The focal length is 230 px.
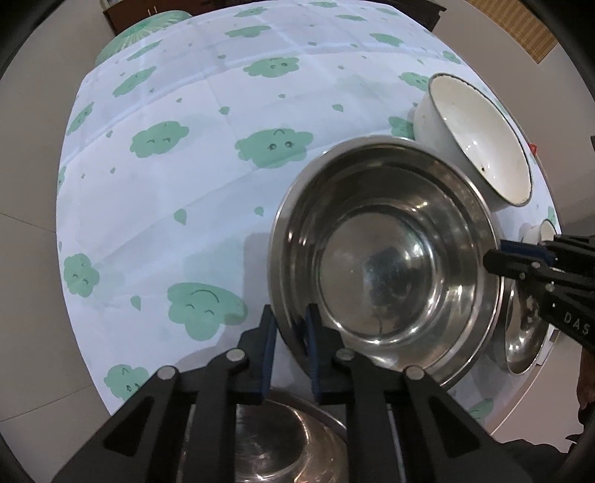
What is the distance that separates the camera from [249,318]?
0.165 meters

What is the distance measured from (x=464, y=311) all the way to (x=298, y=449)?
18.4 centimetres

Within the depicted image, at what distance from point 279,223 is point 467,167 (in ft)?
0.516

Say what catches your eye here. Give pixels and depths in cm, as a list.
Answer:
- big steel bowl [387,256]: 16.6 cm
- cloud-print cloth [193,156]: 17.9 cm

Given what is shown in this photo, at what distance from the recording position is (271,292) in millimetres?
109

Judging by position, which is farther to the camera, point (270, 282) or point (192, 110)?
point (192, 110)

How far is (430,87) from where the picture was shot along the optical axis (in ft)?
0.449

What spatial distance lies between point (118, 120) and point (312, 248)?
0.280 meters

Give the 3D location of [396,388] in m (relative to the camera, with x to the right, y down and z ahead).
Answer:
(0.035, 0.045, 0.060)

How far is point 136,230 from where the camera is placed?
16.8cm

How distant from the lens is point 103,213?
6.60 inches

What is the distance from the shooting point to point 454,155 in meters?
0.136

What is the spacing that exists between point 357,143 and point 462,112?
0.235 m

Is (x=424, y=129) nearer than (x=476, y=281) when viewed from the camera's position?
No

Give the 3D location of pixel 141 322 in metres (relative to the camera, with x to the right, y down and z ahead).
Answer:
(-0.128, 0.058, 0.158)

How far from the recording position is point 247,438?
0.145m

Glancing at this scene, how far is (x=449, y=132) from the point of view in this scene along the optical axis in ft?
0.421

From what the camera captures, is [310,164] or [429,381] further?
[310,164]
